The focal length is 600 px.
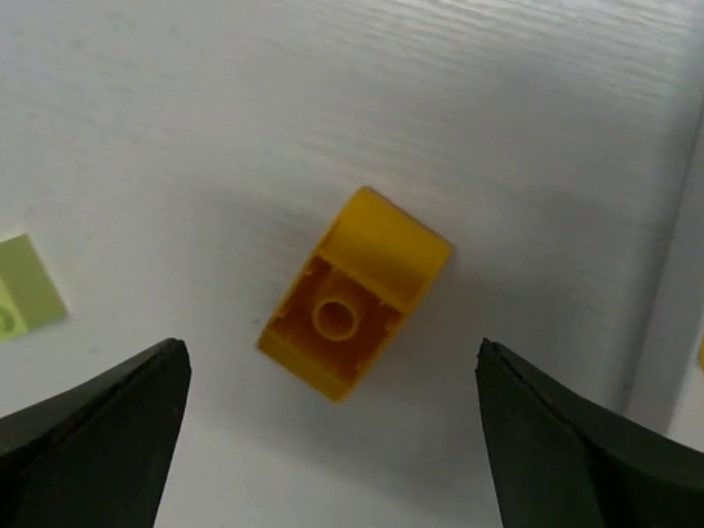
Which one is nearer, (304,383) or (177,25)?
(177,25)

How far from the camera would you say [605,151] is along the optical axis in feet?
0.514

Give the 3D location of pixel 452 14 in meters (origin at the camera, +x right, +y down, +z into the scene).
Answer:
(0.026, -0.064, 0.156)

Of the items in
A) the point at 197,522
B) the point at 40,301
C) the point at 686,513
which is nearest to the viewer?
the point at 686,513

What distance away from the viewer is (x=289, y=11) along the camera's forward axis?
16.6 cm

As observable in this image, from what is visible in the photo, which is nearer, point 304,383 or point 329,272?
point 329,272

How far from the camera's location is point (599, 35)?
0.149 meters

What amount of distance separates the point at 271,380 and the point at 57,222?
0.093 metres

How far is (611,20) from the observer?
0.483 feet

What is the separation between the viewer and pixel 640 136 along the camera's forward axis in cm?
15.3

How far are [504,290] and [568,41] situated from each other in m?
0.069

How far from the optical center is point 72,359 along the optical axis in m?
0.227

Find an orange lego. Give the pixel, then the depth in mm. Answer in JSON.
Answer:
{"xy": [355, 293], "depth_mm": 167}

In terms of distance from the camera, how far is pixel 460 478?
0.654ft

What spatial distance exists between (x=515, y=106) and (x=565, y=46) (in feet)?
0.060

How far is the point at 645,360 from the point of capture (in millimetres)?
164

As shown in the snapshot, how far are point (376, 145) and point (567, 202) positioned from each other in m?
0.055

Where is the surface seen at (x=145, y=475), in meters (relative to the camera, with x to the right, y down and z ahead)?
(-0.042, 0.043, 0.120)
